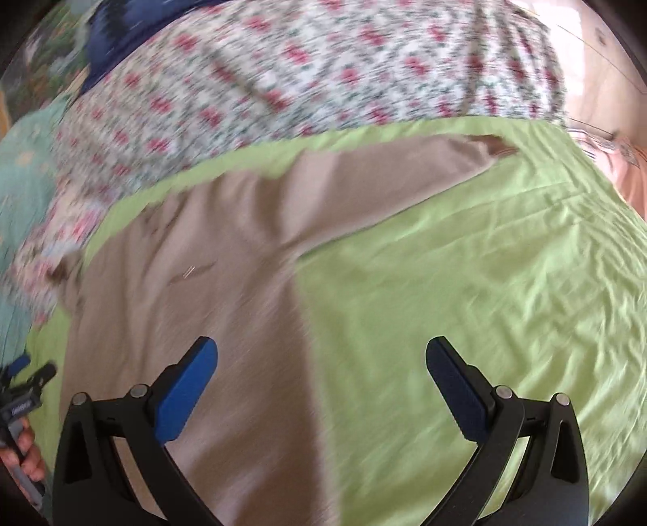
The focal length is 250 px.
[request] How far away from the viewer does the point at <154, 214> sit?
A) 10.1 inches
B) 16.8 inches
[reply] B
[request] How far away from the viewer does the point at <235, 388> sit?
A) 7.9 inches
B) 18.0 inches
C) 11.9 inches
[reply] A
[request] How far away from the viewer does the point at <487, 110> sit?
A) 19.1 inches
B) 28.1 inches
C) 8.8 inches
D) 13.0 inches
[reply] D
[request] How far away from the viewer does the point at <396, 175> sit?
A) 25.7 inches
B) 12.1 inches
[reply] B
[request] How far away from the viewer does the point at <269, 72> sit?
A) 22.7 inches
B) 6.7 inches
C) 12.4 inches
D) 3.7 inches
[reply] C
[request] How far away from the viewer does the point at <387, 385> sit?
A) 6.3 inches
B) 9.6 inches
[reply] A
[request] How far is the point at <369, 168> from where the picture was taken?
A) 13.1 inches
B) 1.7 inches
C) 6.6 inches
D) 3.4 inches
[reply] A
